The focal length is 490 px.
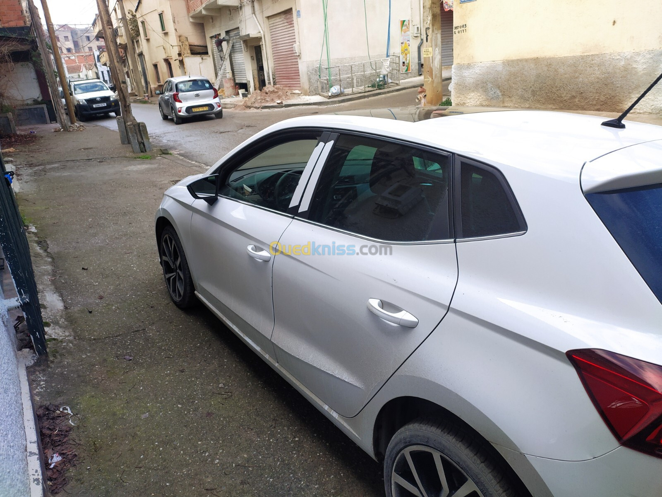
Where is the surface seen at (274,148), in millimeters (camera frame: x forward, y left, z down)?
(2979, 346, -608)

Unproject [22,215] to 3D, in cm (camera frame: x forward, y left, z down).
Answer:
(655, 413, -43)

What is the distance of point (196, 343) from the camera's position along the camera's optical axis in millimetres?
3512

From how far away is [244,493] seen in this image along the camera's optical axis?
2.27 meters

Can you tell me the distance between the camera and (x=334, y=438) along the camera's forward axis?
103 inches

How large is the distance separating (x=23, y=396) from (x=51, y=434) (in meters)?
0.27

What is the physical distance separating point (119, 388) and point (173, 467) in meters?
0.83

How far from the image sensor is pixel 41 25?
17000 millimetres

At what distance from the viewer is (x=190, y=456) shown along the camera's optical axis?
2502mm

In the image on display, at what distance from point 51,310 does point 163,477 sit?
7.31 feet

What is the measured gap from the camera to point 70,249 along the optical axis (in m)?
5.41

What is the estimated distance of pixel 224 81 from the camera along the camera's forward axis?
96.9 ft

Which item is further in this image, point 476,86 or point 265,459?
point 476,86

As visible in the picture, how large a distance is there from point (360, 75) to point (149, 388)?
22165mm

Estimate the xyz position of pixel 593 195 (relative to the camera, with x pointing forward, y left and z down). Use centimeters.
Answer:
(143, -77, -16)

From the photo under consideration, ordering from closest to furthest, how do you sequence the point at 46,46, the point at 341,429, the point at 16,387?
the point at 341,429
the point at 16,387
the point at 46,46

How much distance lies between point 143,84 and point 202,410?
46.2 meters

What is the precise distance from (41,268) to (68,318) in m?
1.24

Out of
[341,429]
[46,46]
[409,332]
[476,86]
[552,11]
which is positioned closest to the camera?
[409,332]

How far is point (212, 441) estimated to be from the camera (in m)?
2.59

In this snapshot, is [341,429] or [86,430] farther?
[86,430]

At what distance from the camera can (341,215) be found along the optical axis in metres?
2.23
